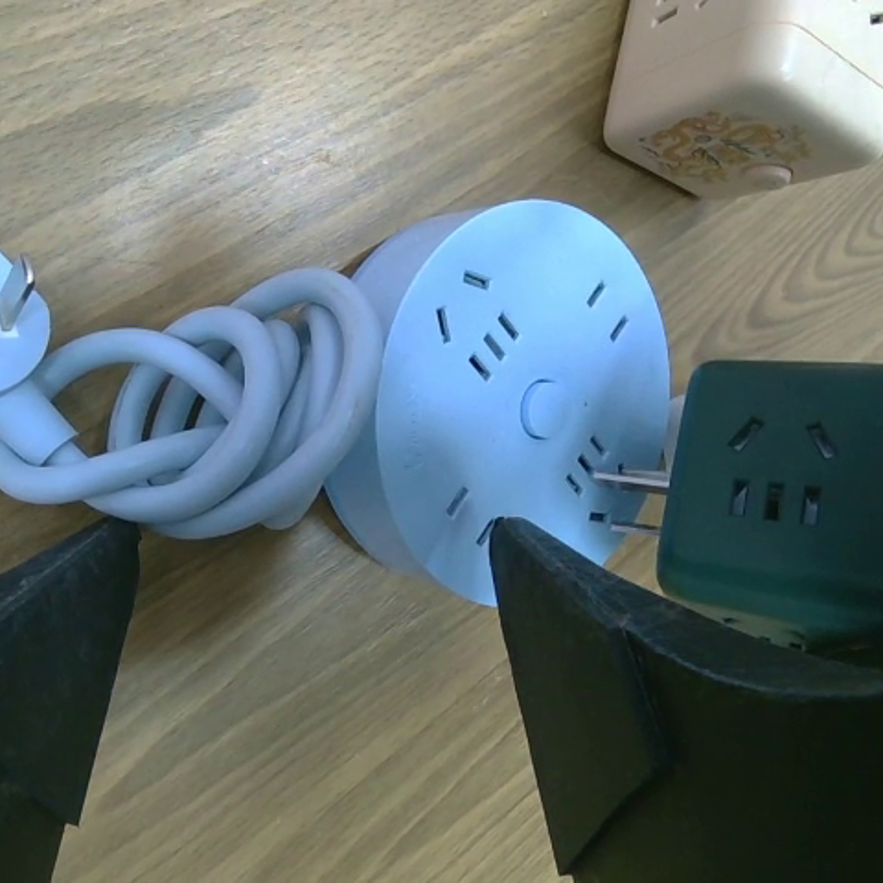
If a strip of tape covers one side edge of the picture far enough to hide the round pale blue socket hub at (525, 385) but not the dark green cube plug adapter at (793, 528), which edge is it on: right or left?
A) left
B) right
A)
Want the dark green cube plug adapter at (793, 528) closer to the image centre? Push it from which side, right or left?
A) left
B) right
B)
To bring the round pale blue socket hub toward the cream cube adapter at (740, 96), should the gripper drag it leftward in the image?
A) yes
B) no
B)
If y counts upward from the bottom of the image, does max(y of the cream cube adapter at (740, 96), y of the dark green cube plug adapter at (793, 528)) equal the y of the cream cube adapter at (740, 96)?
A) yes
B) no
A)
